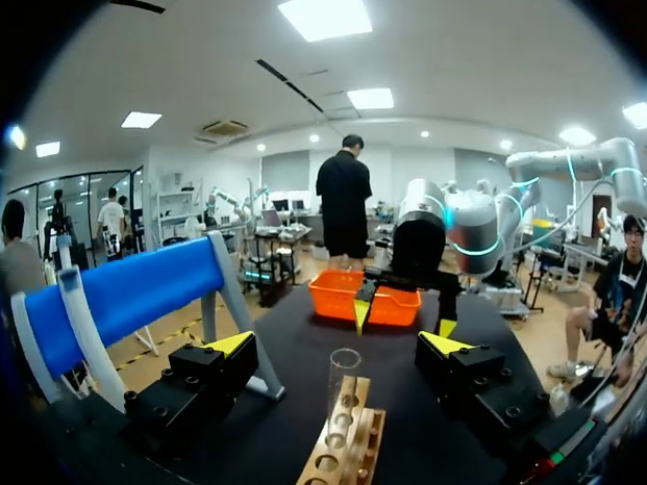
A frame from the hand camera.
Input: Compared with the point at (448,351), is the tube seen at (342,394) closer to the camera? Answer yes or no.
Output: No.
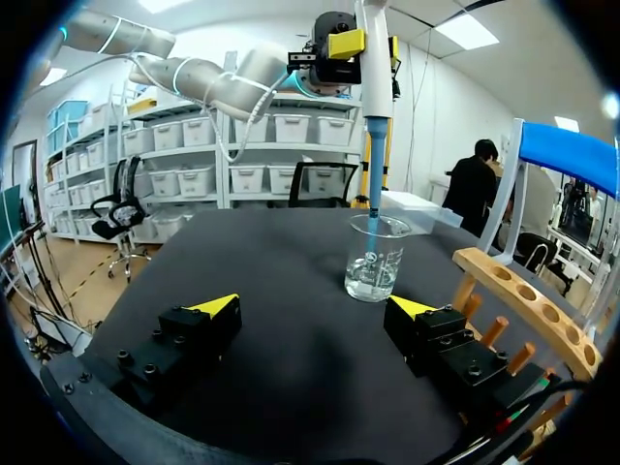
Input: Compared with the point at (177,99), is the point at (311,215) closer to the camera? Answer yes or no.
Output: Yes.
